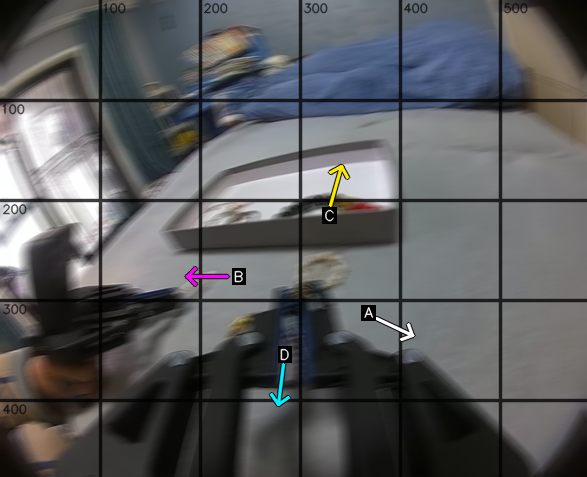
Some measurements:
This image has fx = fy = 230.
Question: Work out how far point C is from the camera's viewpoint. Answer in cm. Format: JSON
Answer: {"result_cm": 33.7}

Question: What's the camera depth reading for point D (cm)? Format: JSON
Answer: {"result_cm": 11.4}

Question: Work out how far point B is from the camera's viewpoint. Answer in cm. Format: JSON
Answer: {"result_cm": 25.0}

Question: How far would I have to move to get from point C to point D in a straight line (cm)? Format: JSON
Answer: {"result_cm": 32.5}

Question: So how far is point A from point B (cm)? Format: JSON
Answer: {"result_cm": 24.1}

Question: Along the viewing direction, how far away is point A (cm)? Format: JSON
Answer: {"result_cm": 12.1}

